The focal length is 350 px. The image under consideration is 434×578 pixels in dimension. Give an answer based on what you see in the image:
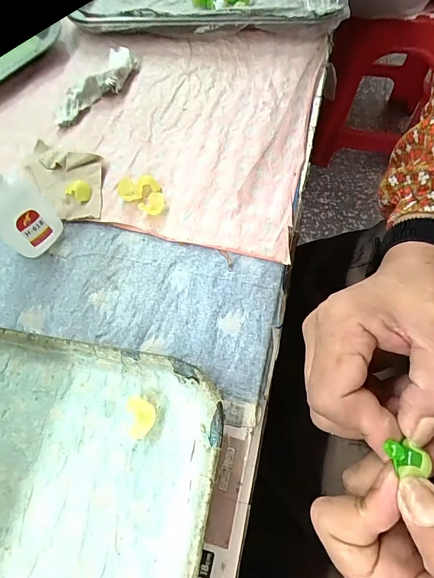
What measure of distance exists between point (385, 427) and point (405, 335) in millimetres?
46

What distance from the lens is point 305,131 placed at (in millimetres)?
337

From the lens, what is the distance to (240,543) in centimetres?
20.5

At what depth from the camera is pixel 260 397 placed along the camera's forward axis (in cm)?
23.5

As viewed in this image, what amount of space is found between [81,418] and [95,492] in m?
0.045

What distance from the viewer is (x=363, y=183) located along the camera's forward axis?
3.702 feet

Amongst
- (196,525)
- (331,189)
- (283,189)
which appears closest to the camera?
(196,525)

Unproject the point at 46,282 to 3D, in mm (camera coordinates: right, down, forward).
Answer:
(-137, -5, 279)

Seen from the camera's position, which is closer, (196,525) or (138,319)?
(196,525)

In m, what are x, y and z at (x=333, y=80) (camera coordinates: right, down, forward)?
(0.130, -0.233, 0.388)

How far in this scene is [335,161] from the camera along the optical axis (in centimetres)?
112.3

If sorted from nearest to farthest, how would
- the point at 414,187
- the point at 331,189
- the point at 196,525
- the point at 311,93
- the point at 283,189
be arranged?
the point at 196,525 → the point at 414,187 → the point at 283,189 → the point at 311,93 → the point at 331,189

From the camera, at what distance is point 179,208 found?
0.305 meters

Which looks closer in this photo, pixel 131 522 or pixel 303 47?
pixel 131 522

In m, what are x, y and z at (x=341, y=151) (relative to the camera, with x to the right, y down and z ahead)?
(0.392, -0.432, 1.095)

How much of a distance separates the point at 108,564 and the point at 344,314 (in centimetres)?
19.3

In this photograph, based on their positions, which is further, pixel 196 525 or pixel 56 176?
pixel 56 176

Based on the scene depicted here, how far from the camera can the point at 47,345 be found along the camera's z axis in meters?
0.237

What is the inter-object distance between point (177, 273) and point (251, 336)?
7.7cm

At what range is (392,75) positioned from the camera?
43.81 inches

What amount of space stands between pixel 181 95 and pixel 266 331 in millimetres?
264

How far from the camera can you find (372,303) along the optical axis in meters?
0.183

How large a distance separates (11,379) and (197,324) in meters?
0.135
